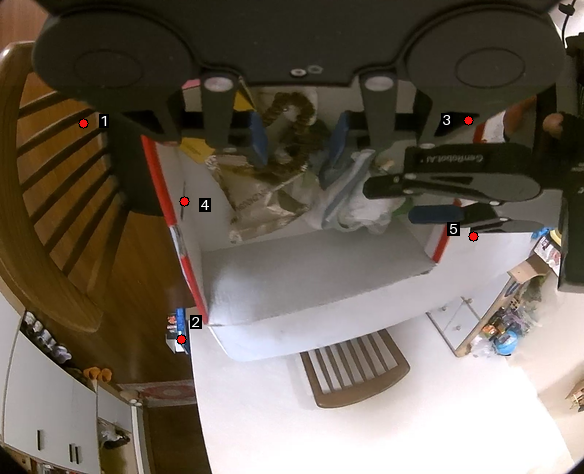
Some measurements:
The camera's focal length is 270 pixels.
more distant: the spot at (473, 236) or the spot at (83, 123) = The spot at (83, 123).
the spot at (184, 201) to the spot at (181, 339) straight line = 134.3cm.
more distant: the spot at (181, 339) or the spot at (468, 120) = The spot at (181, 339).
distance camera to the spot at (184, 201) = 23.6cm.
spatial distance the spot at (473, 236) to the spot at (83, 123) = 123.7cm.
